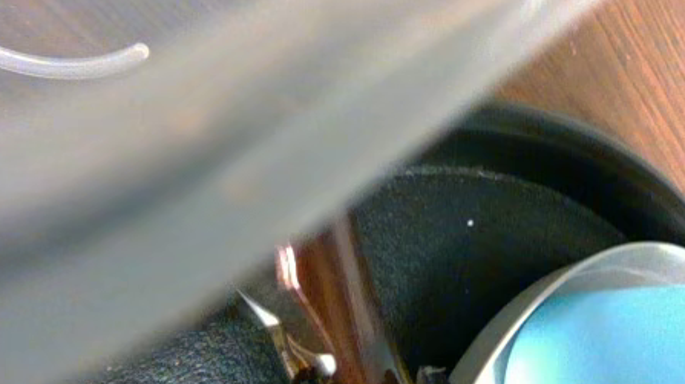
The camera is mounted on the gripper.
Q1. For this image, determine the depth of the light-blue cup located at (679, 383). Answer in millimeters.
A1. 87

Q2. the depth at the tub wall located at (189, 121), in millimeters?
A2. 107

Q3. Estimate the true distance between the light-blue cup located at (679, 383) and the tub wall located at (189, 121). Answer in millimeters.
A3. 109

Q4. How far back from the lens is point (172, 377), in millimeters?
A4. 110

Q5. Quick check: how far is point (172, 377) from point (189, 139), in millimeters?
A5. 52

Q6. Please tell me the depth of point (279, 75) as seen from the camera. Answer in millimeters.
A6. 120

Q7. camera to point (92, 103) distance pls
Answer in millimeters.
A7. 101

Q8. For this image, determine the depth of point (333, 164). Answer in millimeters.
A8. 124

